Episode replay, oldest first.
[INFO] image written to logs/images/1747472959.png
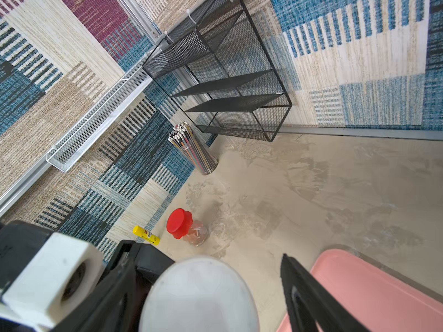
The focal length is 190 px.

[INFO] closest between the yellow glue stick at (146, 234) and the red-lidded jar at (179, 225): red-lidded jar
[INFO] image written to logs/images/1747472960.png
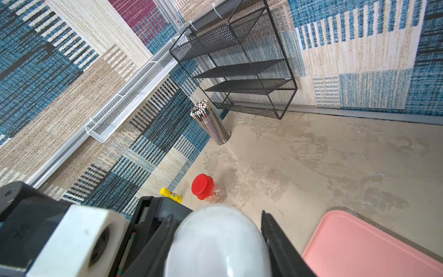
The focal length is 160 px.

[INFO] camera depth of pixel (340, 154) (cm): 40.9
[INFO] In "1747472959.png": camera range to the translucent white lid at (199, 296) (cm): 8.5
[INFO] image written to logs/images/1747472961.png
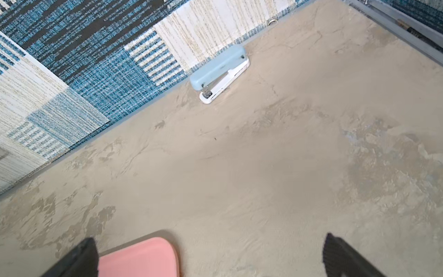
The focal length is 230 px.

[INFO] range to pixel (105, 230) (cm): 37.1
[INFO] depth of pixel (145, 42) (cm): 44.2
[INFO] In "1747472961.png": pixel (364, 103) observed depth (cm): 28.9
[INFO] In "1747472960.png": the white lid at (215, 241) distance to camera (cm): 7.7
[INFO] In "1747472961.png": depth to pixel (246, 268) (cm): 25.8
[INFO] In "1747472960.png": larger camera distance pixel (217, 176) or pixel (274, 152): pixel (217, 176)
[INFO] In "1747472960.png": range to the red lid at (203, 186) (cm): 47.4
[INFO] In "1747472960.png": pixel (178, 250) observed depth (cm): 7.9
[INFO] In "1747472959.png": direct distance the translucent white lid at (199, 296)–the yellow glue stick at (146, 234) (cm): 59.1
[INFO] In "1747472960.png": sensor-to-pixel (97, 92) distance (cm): 53.1
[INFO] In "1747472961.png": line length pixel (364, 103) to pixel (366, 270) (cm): 25.8
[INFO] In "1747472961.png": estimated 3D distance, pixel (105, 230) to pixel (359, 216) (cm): 35.1
